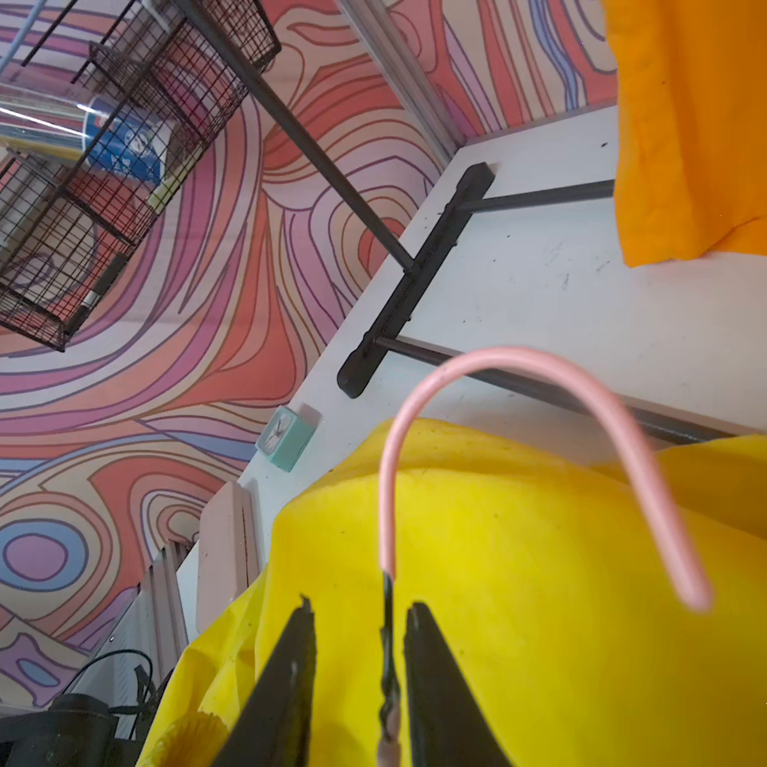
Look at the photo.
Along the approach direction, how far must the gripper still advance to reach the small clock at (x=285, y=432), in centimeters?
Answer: 37.5 centimeters
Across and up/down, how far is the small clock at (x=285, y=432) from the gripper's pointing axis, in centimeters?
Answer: left: 9.7 centimeters, then down: 19.2 centimeters
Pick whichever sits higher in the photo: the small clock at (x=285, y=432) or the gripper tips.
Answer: the small clock at (x=285, y=432)
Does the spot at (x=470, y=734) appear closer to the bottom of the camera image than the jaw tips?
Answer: yes
